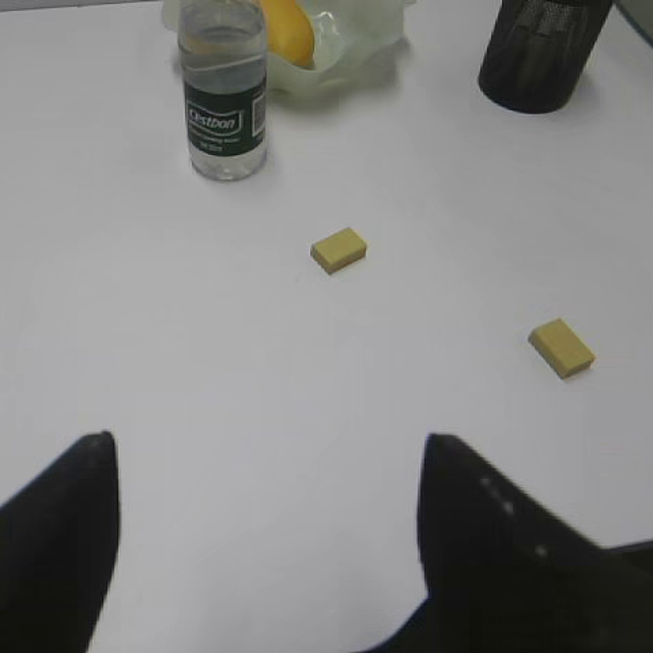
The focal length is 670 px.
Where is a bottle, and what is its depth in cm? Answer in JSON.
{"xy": [225, 95], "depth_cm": 44.2}
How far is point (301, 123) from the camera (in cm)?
54.5
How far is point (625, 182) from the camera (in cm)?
50.5
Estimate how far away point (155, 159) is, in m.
0.514
